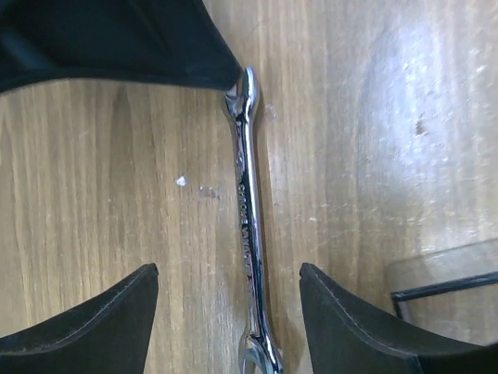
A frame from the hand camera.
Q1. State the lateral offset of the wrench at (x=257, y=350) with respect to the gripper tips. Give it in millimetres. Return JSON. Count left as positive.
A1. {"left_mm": -13}

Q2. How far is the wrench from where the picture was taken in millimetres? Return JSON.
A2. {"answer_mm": 173}

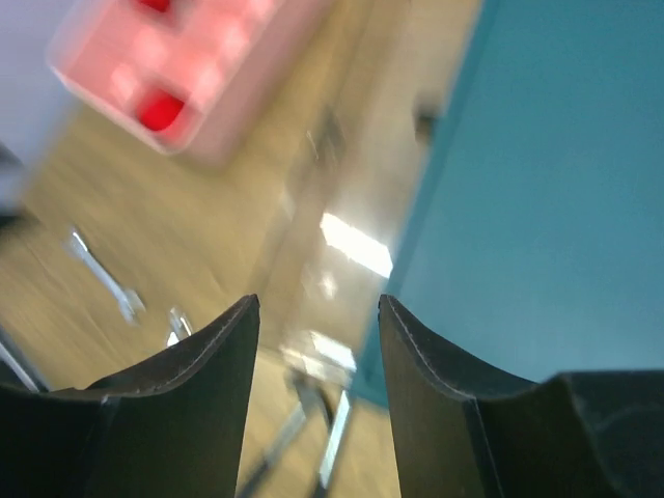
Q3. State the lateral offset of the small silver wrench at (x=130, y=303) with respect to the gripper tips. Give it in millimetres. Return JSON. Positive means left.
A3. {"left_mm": 244}

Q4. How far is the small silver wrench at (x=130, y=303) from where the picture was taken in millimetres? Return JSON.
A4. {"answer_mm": 498}

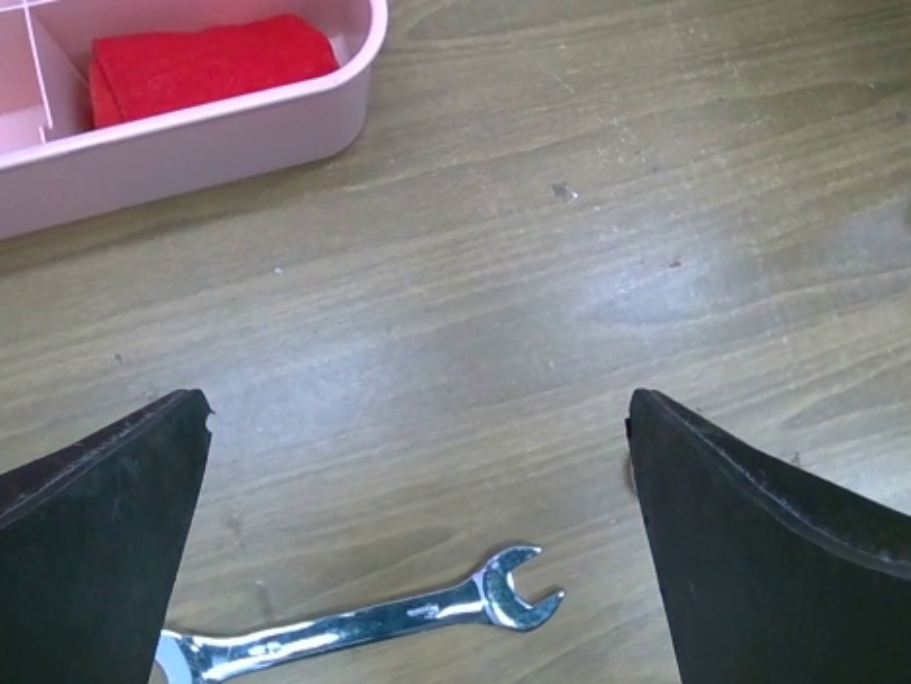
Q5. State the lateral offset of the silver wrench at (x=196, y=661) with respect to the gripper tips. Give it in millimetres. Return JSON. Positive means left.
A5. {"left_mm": 89}

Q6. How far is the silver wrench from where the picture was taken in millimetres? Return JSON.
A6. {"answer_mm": 288}

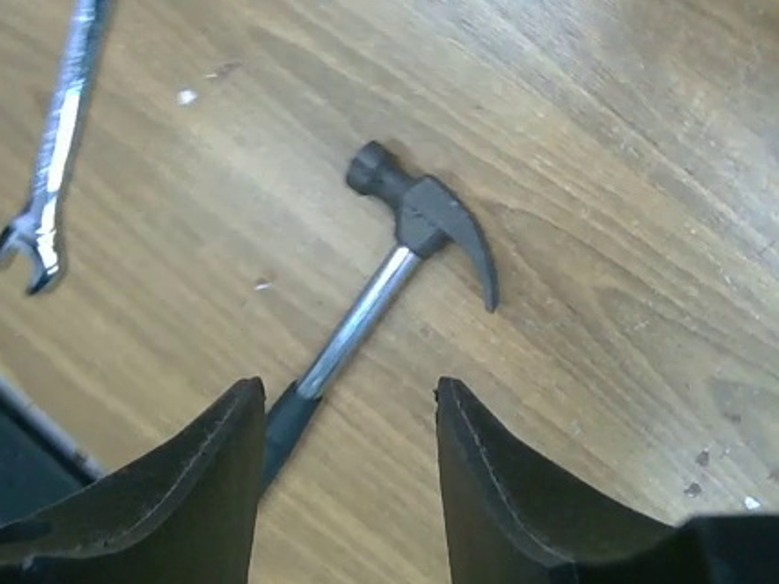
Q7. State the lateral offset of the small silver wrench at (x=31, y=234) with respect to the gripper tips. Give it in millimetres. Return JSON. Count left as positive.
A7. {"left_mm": 129}

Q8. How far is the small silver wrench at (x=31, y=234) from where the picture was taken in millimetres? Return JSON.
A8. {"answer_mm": 279}

